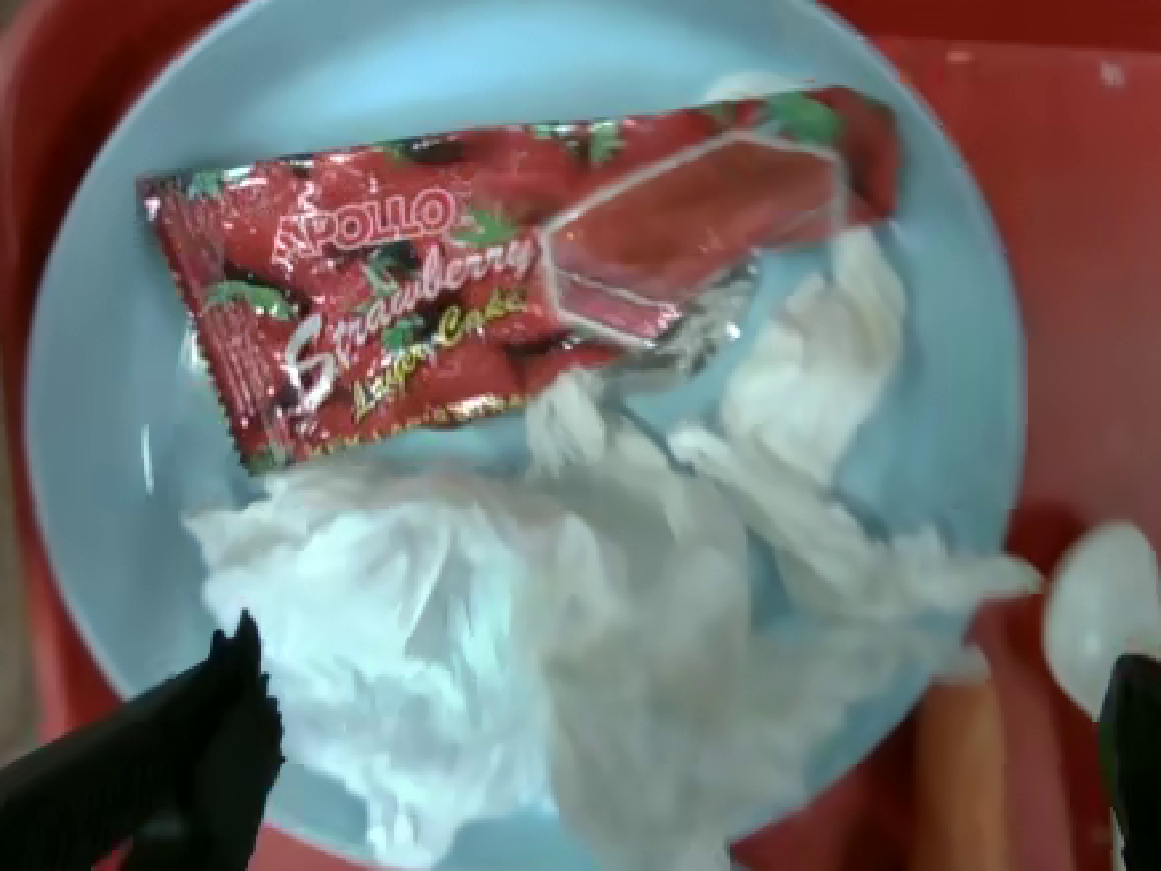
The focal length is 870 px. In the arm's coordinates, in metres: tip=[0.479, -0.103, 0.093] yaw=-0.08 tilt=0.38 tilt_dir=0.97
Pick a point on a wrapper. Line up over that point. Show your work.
Wrapper: pixel (531, 289)
Going straight down, the gripper lands at: (599, 505)
Gap right in the picture ≈ -0.014 m
Gap up in the picture ≈ 0.044 m
Picture right, in the arm's axes = (cos(yaw), sin(yaw)) = (cos(-0.08), sin(-0.08)) = (0.997, -0.080)
Picture up, in the arm's axes = (-sin(yaw), cos(yaw)) = (0.080, 0.997)
Move = gap right × picture right + gap up × picture up = -0.014 × (0.997, -0.080) + 0.044 × (0.080, 0.997) = (-0.010, 0.045) m
New position = tip + move = (0.479, -0.103) + (-0.010, 0.045) = (0.469, -0.058) m
Length of the move = √((-0.010)² + 0.045²) = 0.046 m
Lined up before moving (within 0.02 m)? 0.046 ≥ 0.02, so no
